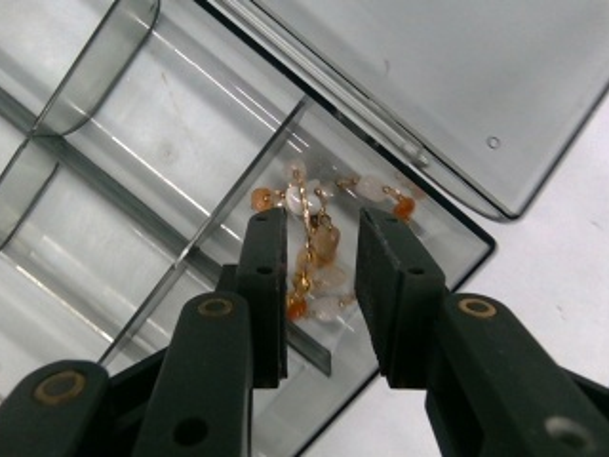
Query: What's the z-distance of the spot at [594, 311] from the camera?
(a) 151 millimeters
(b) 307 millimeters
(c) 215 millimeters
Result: a
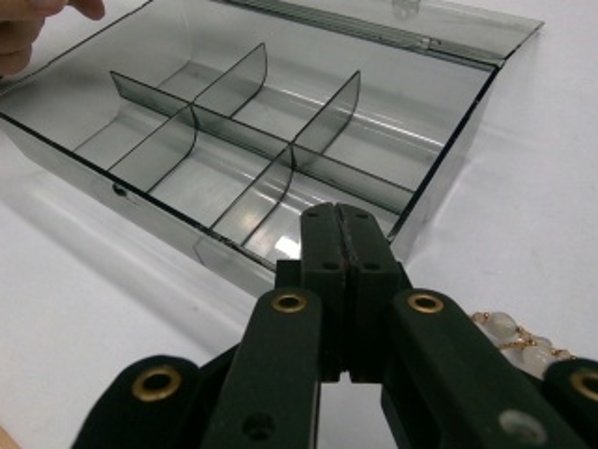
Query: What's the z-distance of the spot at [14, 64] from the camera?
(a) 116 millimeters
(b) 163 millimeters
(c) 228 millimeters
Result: c
